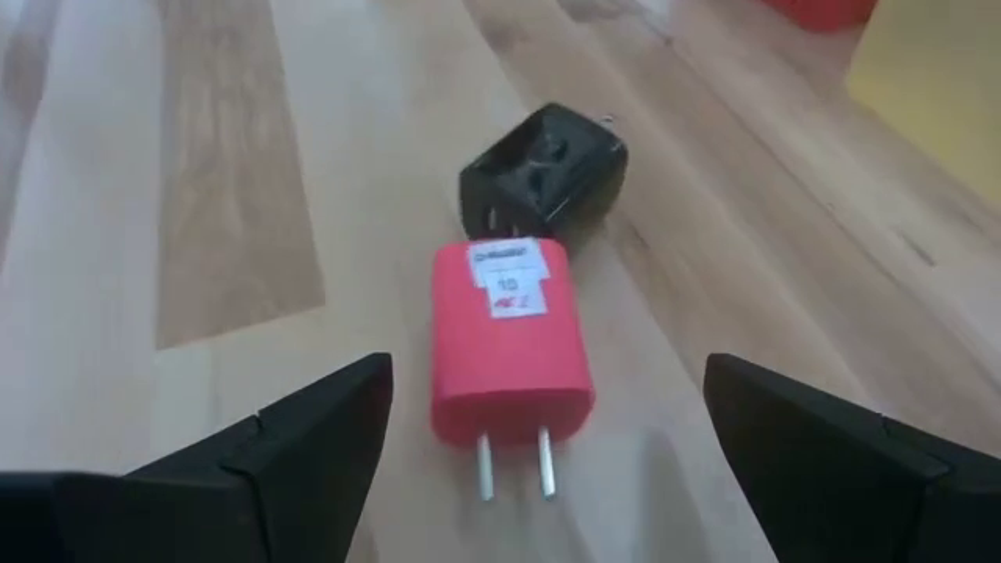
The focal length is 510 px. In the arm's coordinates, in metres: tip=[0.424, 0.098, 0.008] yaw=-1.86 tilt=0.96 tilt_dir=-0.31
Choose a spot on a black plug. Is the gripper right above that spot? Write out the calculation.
Black plug: at (545, 169)
Where the gripper would land: (552, 370)
Error right in the image ≈ 0.001 m
Error up in the image ≈ 0.054 m
Image right, in the arm's axes = (cos(yaw), sin(yaw)) = (cos(-1.86), sin(-1.86)) = (-0.285, -0.958)
Image up, in the arm's axes = (-sin(yaw), cos(yaw)) = (0.958, -0.285)
Move = error right × image right + error up × image up = 0.001 × (-0.285, -0.958) + 0.054 × (0.958, -0.285) = (0.051, -0.016) m
Target = tip + move = (0.424, 0.098) + (0.051, -0.016) = (0.475, 0.082) m
Length of the move = √(0.051² + (-0.016)²) = 0.053 m
Lined up (within 0.02 m)? 0.053 ≥ 0.02, so no
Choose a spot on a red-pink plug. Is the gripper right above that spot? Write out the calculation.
Red-pink plug: at (510, 337)
Where the gripper would land: (552, 370)
Error right in the image ≈ -0.009 m
Error up in the image ≈ 0.003 m
Image right, in the arm's axes = (cos(yaw), sin(yaw)) = (cos(-1.86), sin(-1.86)) = (-0.285, -0.958)
Image up, in the arm's axes = (-sin(yaw), cos(yaw)) = (0.958, -0.285)
Move = error right × image right + error up × image up = -0.009 × (-0.285, -0.958) + 0.003 × (0.958, -0.285) = (0.005, 0.008) m
Target = tip + move = (0.424, 0.098) + (0.005, 0.008) = (0.429, 0.106) m
Length of the move = √(0.005² + 0.008²) = 0.009 m
Lined up (within 0.02 m)? 0.009 < 0.02, so yes
